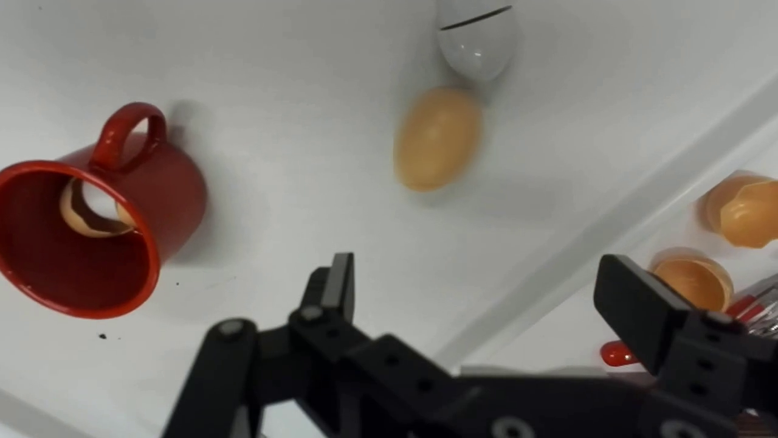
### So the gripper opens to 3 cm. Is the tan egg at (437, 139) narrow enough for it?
no

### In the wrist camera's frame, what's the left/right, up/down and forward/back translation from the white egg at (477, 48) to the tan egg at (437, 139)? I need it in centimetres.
left 1.8 cm, down 4.2 cm, forward 1.9 cm

